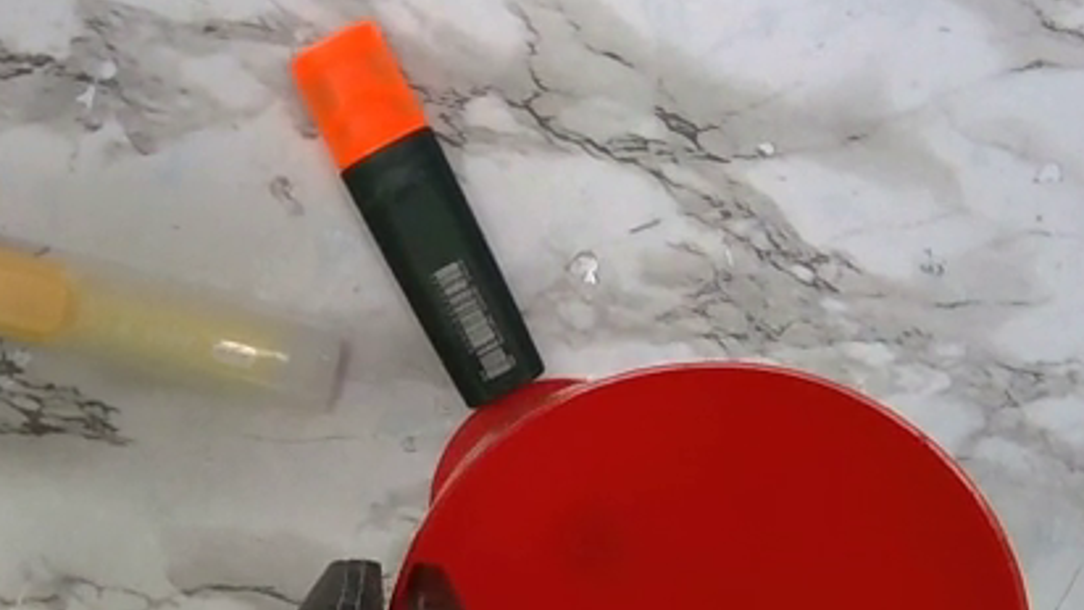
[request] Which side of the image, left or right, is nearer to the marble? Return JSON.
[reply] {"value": "right"}
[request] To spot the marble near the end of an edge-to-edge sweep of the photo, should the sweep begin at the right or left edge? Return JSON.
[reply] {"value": "left"}
